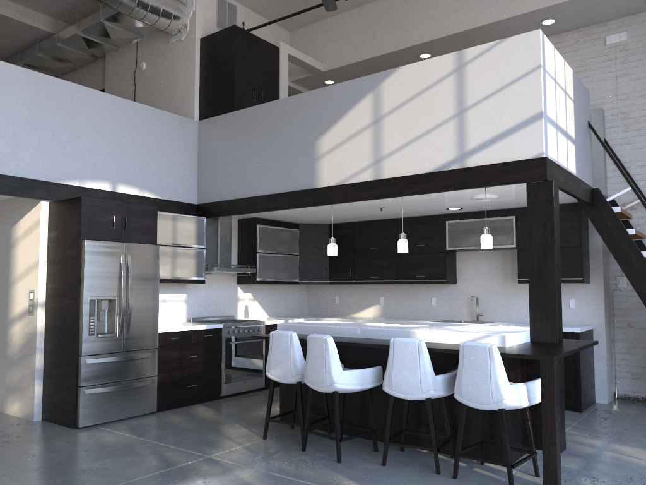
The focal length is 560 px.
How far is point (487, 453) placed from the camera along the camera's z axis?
4.22 meters

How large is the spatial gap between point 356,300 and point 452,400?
4.11m

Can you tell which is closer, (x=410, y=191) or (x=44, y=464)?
(x=44, y=464)

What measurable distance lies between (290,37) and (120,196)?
4240 millimetres

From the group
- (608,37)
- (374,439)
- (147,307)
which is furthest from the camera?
(608,37)

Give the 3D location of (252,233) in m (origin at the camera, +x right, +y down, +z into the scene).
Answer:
(-0.97, -0.24, 7.67)

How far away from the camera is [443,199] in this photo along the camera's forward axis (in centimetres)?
618

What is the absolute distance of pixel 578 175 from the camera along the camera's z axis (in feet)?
18.5

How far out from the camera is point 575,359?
597 cm

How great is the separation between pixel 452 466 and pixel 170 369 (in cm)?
324

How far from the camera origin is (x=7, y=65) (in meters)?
5.44

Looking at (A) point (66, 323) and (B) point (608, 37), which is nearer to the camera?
(A) point (66, 323)

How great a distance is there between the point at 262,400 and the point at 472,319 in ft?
9.60

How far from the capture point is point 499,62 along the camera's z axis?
493cm

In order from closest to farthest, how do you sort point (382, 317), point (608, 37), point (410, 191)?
1. point (410, 191)
2. point (608, 37)
3. point (382, 317)

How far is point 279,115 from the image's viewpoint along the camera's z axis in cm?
647

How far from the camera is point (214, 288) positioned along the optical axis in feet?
24.5

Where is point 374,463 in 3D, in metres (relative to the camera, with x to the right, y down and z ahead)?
(0.39, 1.59, 4.20)

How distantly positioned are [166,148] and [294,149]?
1724 mm

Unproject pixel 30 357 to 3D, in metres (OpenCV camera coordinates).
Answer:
(-2.94, 1.06, 5.62)

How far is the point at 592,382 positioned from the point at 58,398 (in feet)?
18.6

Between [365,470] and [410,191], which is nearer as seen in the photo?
[365,470]

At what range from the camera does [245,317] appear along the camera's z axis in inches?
311
